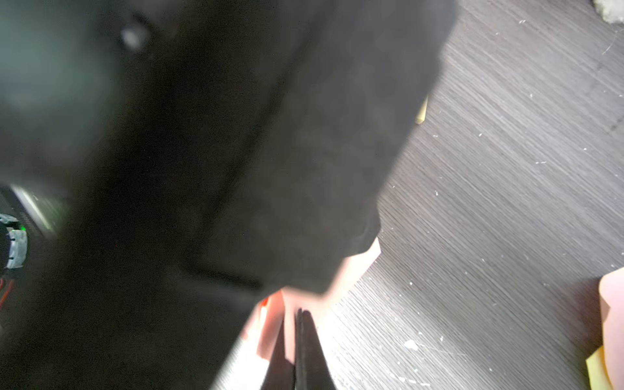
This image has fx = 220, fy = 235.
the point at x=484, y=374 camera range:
18.6 cm
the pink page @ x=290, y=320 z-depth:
8.1 cm
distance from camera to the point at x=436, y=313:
19.5 cm
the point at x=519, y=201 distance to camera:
20.2 cm
